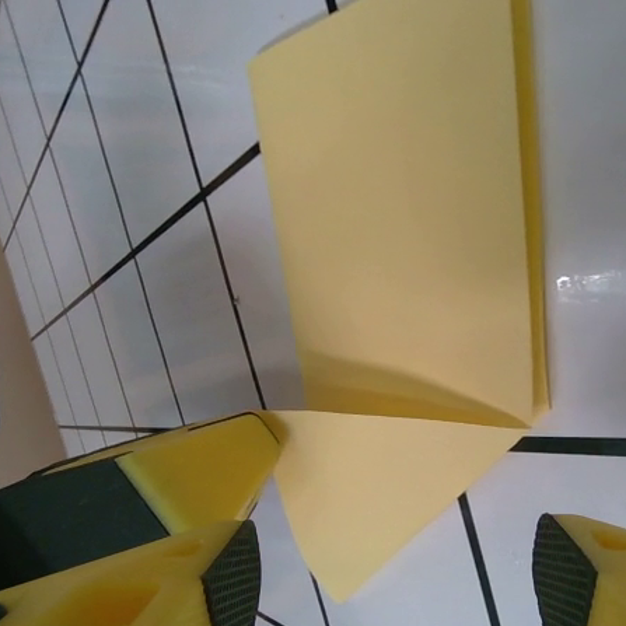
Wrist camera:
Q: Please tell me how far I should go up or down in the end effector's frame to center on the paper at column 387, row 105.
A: up: 2.5in
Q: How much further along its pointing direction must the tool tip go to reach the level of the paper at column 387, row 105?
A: 3.1in
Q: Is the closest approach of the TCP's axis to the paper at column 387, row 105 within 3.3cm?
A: no
